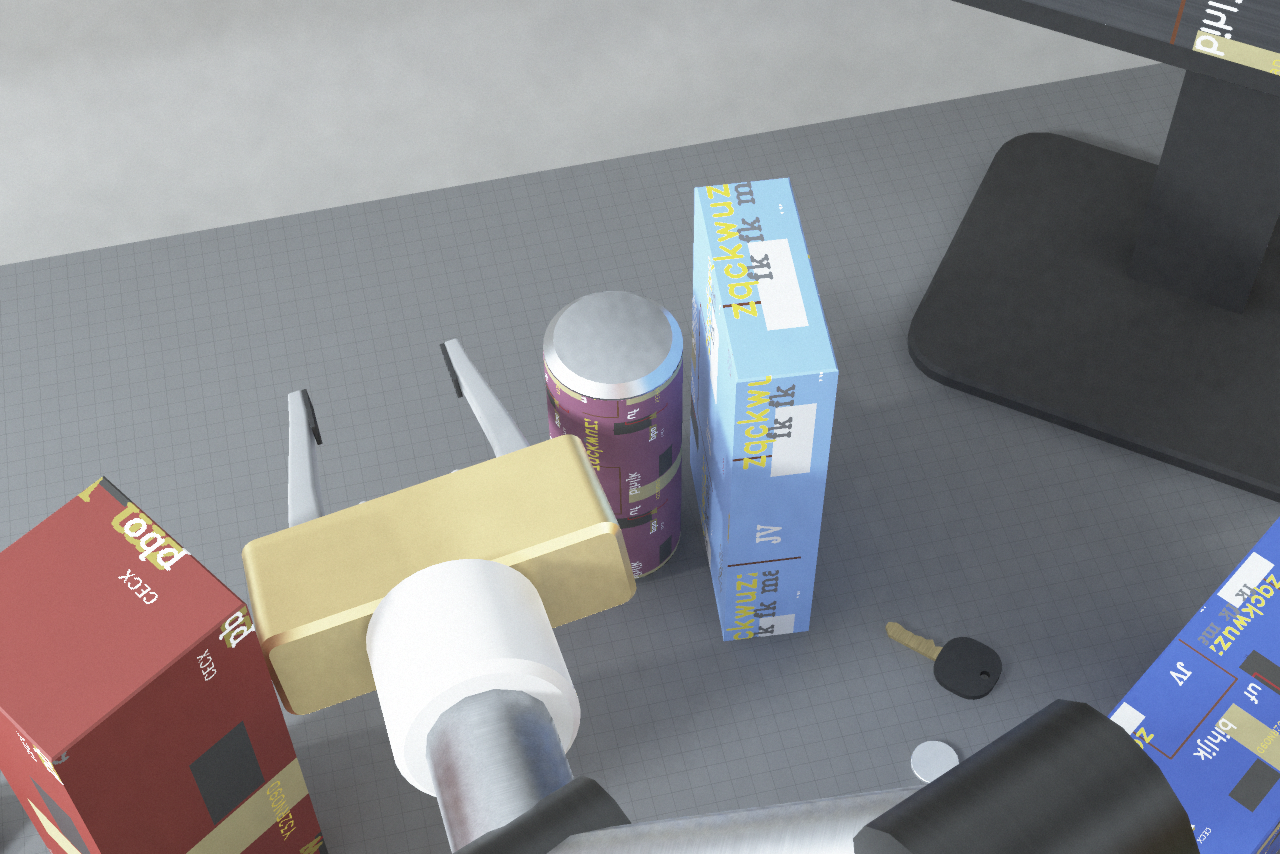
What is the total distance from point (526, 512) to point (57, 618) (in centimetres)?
15.6

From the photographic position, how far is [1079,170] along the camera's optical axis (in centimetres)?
94.8

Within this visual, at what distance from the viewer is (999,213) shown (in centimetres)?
93.1

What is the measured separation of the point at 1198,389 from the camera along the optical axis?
0.865 meters

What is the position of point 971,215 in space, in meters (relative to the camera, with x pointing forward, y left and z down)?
(0.930, -0.160, -0.102)

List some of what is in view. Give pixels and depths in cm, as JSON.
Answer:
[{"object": "box", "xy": [759, 405], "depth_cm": 67.4}, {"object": "coin", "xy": [932, 760], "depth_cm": 76.5}]

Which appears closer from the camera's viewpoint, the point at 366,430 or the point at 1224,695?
the point at 1224,695

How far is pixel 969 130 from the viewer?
0.979 metres

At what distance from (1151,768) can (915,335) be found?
0.475 metres

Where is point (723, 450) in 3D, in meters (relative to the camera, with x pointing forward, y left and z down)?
(0.722, -0.031, 0.009)

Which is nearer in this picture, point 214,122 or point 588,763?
point 588,763

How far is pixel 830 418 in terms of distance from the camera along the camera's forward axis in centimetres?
68.6

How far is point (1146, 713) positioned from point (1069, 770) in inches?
10.06

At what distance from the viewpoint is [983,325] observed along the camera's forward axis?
35.00 inches

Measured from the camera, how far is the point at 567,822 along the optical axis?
1.745 ft

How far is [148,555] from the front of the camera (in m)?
0.590

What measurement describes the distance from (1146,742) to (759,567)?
0.168m

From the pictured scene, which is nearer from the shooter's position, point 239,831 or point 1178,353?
point 239,831
